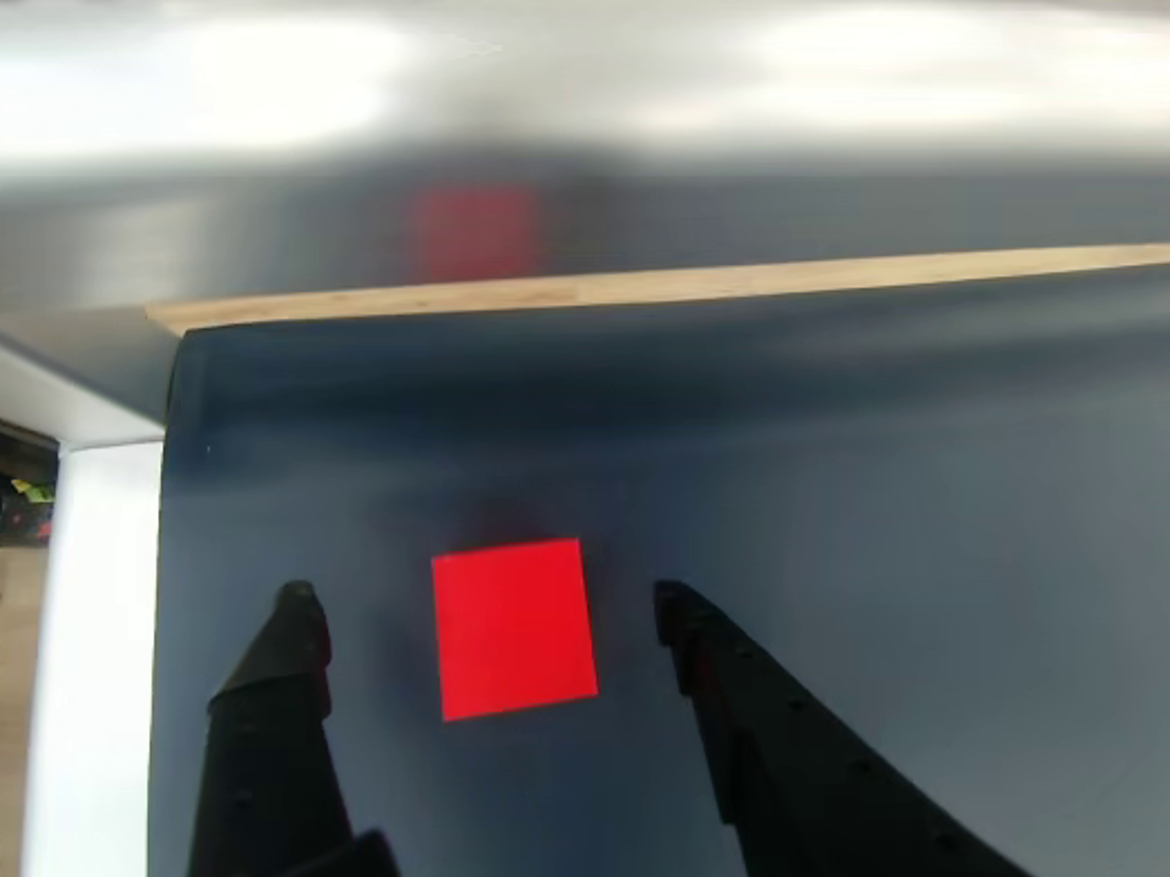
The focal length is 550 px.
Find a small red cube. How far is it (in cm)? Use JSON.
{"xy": [512, 630], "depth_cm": 10.8}
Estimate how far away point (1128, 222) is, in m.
0.098
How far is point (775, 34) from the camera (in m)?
0.069
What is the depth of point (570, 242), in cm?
8.4
